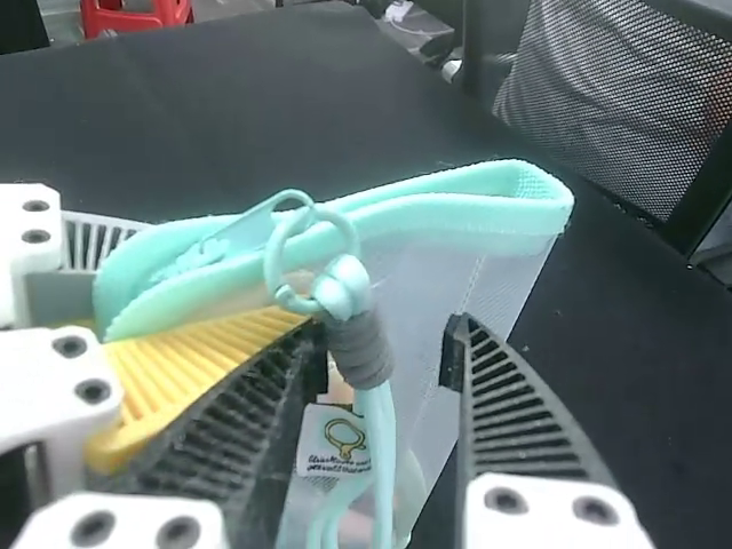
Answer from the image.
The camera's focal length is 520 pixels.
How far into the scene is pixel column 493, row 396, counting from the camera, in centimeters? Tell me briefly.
About 10.2 cm from the camera.
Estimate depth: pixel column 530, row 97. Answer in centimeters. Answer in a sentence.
I'd say 61.9 cm.
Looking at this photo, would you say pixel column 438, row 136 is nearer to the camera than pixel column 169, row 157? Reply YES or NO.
NO
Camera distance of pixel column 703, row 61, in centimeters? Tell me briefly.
45.8 cm from the camera.
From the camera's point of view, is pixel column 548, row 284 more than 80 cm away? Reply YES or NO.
NO
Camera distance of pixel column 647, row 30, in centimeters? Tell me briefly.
About 48.3 cm from the camera.
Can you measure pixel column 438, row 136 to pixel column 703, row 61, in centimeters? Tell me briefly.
approx 23.9 cm
